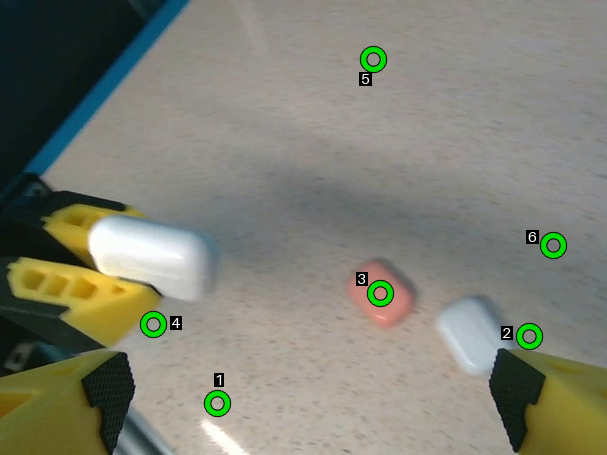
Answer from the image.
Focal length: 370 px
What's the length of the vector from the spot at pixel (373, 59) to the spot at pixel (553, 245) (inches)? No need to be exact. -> 12
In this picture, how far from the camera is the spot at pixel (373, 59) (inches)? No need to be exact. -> 19
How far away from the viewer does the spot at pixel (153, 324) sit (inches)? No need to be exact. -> 16
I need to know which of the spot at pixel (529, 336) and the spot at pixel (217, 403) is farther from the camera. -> spot at pixel (217, 403)
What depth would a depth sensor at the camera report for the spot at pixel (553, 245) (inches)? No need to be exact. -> 13
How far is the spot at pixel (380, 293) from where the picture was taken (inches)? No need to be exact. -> 13
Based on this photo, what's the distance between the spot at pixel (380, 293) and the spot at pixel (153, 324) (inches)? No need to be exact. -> 10
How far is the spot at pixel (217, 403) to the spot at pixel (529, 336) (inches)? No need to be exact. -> 11
